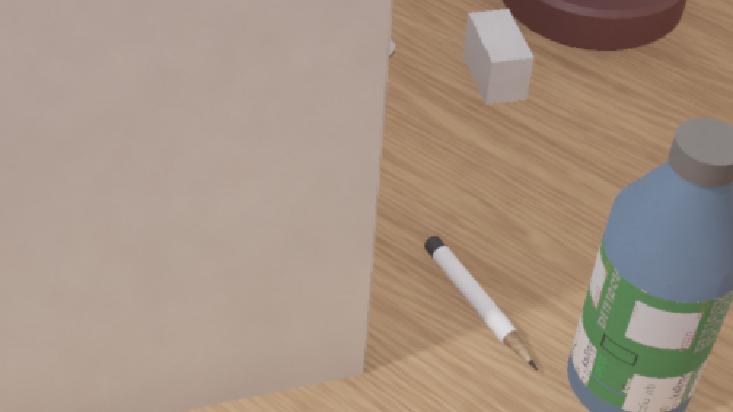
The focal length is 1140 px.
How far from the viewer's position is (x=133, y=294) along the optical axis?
1.671ft

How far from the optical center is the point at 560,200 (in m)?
0.703

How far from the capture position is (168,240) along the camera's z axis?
0.491 metres

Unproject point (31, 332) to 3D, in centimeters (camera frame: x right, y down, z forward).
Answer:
(-15.1, 5.7, 50.8)

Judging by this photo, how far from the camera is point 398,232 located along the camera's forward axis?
67.8cm

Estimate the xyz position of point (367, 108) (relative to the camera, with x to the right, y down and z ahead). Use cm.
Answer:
(0.1, -4.0, 47.0)

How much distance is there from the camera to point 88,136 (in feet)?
1.434

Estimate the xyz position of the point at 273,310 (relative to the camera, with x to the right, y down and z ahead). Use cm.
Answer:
(-4.5, 5.0, 54.6)

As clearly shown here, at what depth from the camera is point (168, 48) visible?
16.49 inches

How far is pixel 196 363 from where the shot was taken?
0.558 metres

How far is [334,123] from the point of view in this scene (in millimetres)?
470

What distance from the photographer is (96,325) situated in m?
0.517
